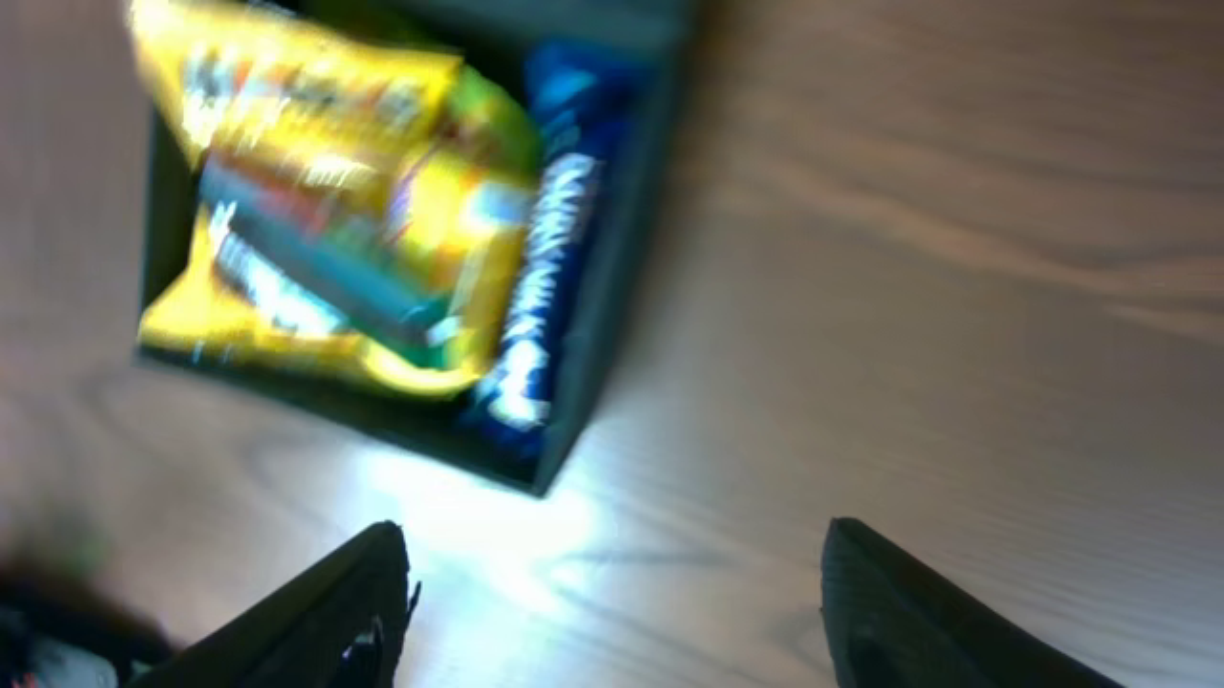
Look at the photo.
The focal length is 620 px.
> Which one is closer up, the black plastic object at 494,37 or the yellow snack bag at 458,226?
The nearer one is the yellow snack bag.
